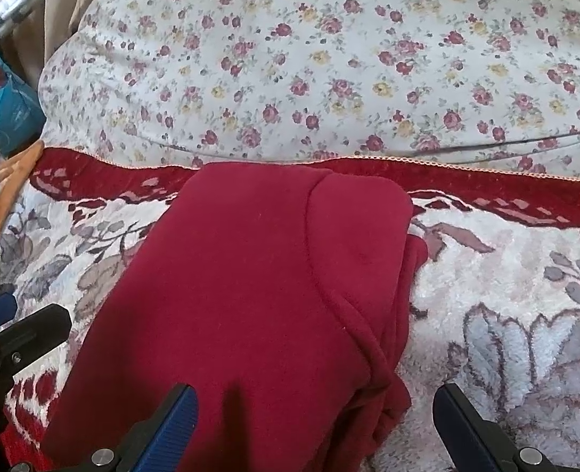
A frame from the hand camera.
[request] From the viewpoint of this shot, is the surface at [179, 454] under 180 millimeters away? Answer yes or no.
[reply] Yes
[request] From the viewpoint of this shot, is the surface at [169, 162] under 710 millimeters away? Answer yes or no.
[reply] Yes
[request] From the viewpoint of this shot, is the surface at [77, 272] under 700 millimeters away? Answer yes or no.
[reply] Yes
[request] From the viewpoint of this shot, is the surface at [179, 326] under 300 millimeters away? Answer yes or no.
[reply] Yes
